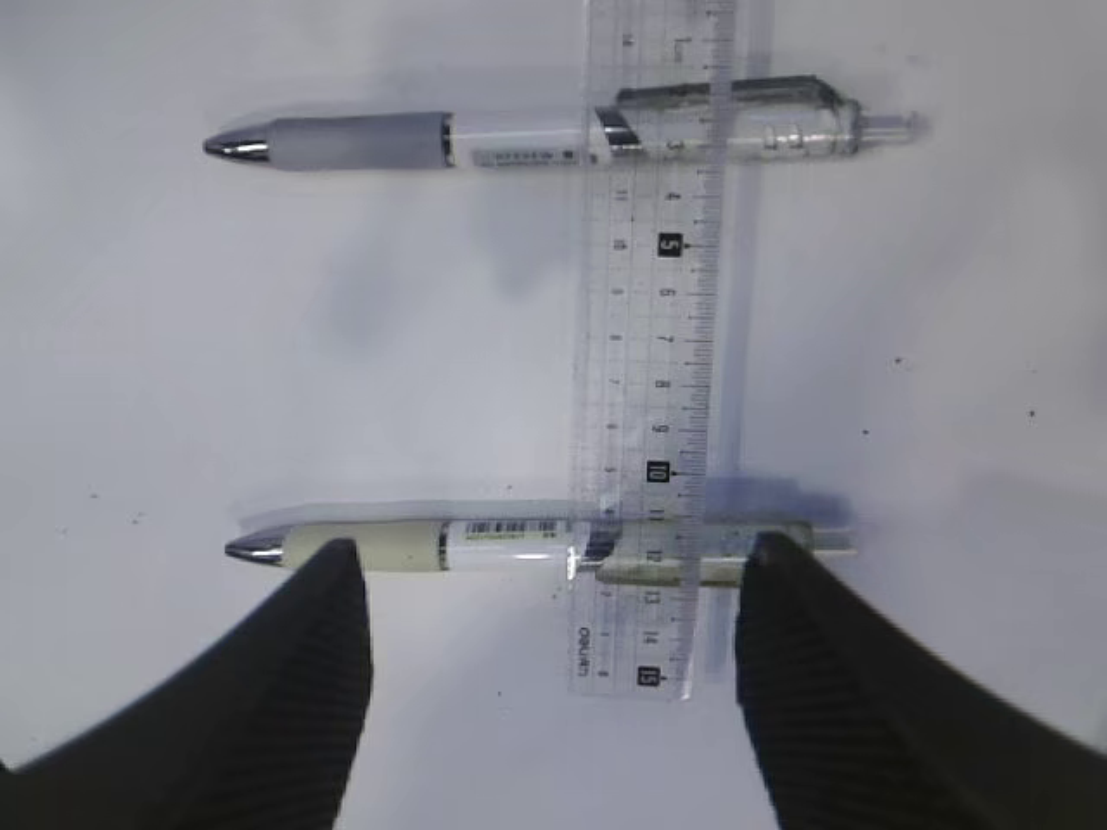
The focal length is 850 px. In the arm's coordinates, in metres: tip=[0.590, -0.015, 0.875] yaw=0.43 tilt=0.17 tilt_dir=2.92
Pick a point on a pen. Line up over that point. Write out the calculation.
Pen: pixel (798, 116)
Where the gripper would land: (585, 388)
Error right in the picture: about 0.041 m
Error up in the picture: about 0.059 m
Picture right, in the arm's axes = (cos(yaw), sin(yaw)) = (cos(0.43), sin(0.43)) = (0.909, 0.417)
Picture up, in the arm's axes = (-sin(yaw), cos(yaw)) = (-0.417, 0.909)
Move = error right * picture right + error up * picture up = 0.041 * (0.909, 0.417) + 0.059 * (-0.417, 0.909) = (0.013, 0.071) m
Goal = tip + move = (0.590, -0.015) + (0.013, 0.071) = (0.603, 0.056) m
Distance to move = sqrt(0.013^2 + 0.071^2) = 0.072 m
Lined up before the move (within 0.02 m)? 0.072 >= 0.02, so no
